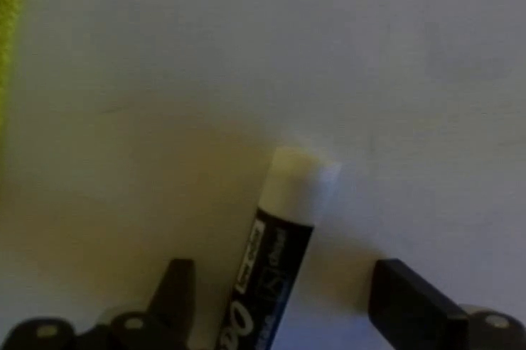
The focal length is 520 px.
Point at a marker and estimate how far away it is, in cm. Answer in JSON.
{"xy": [301, 178], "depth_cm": 14.1}
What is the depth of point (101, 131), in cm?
15.0
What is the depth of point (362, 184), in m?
0.157
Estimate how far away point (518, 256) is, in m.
0.165
